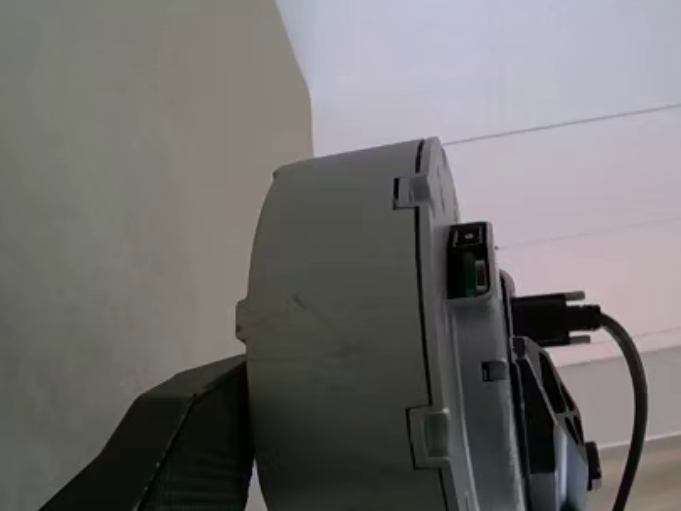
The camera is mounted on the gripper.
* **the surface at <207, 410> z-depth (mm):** 77
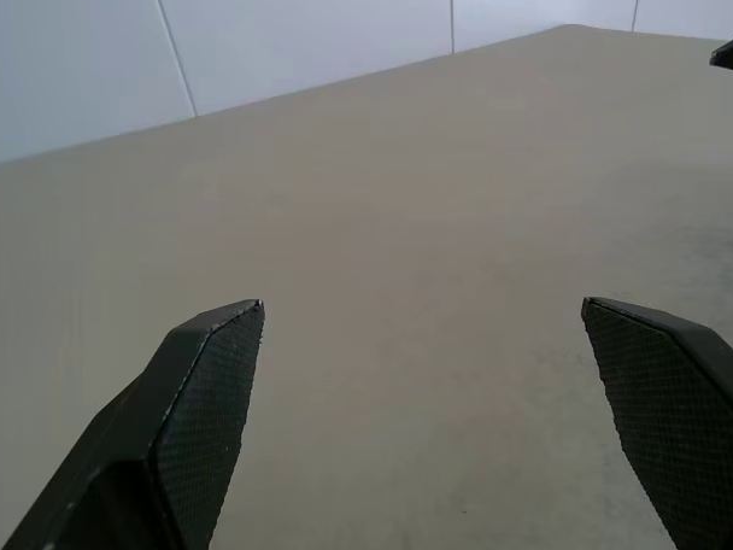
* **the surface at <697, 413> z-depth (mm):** 67
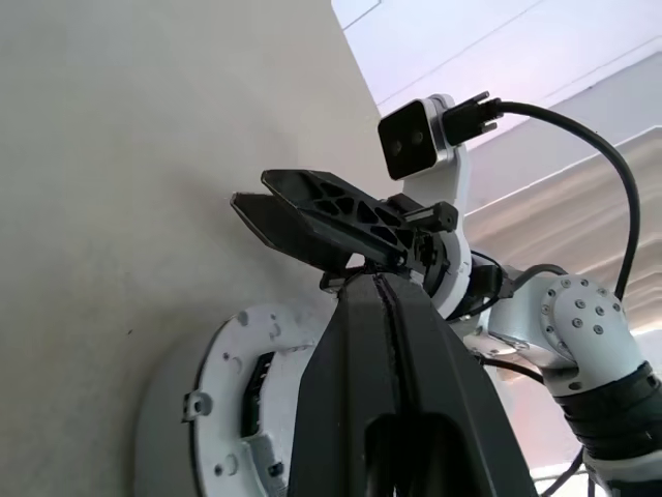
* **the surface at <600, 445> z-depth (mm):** 257
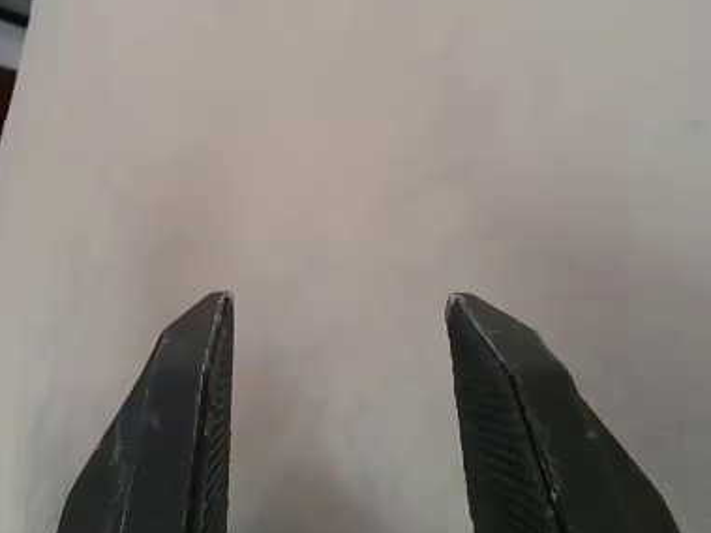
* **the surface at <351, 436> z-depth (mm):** 183
